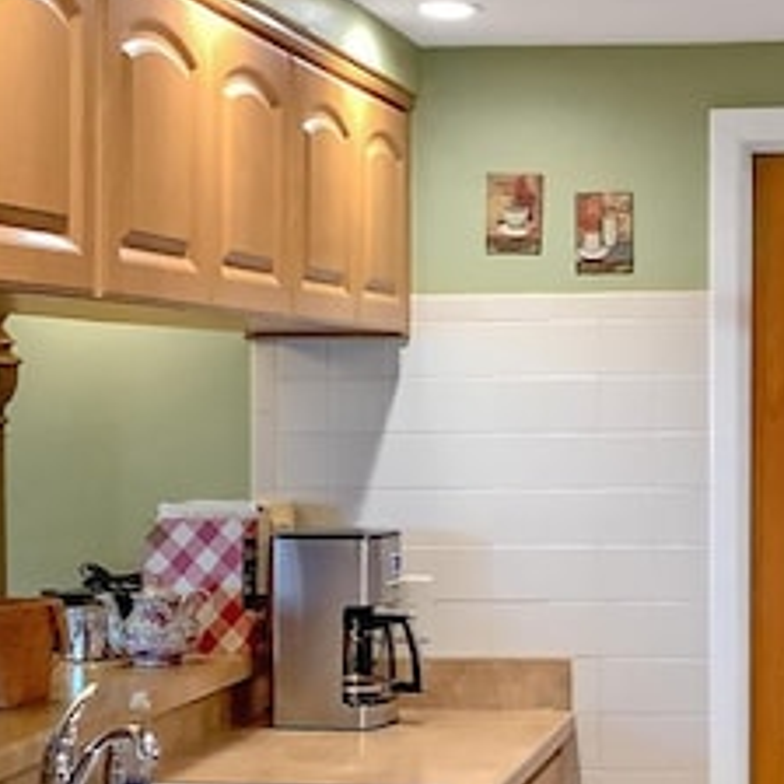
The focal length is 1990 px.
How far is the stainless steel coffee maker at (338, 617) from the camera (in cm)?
366.2
